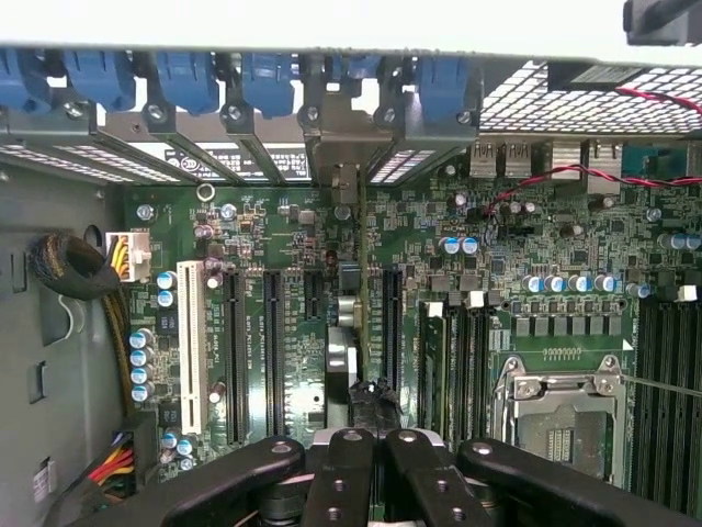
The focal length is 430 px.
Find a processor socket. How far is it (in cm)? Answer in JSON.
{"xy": [566, 417], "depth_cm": 23.7}
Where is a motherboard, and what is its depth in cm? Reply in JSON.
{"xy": [498, 318], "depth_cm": 23.3}
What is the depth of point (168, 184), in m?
0.213
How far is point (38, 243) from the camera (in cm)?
16.0
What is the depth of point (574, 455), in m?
0.240
